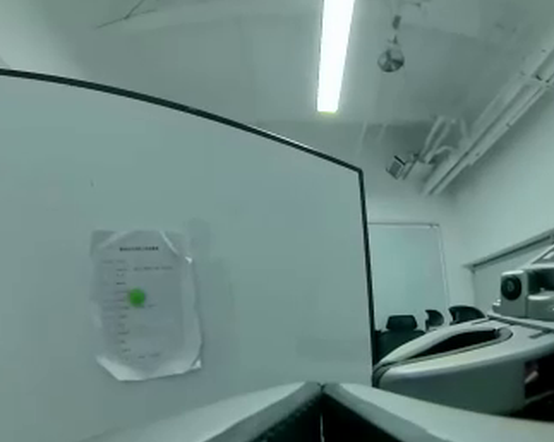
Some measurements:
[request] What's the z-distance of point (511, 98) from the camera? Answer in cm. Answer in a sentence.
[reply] The z-distance from the camera to point (511, 98) is 160.7 centimetres.
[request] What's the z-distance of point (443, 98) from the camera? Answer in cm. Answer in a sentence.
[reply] The z-distance from the camera to point (443, 98) is 249.5 centimetres.
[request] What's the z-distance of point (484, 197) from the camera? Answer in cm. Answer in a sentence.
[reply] The z-distance from the camera to point (484, 197) is 259.0 centimetres.
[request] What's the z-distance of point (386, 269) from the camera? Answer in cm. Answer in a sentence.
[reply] The z-distance from the camera to point (386, 269) is 298.4 centimetres.
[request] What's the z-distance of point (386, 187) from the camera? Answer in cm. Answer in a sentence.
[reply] The z-distance from the camera to point (386, 187) is 342.4 centimetres.
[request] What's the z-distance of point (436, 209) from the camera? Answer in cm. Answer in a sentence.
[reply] The z-distance from the camera to point (436, 209) is 320.1 centimetres.
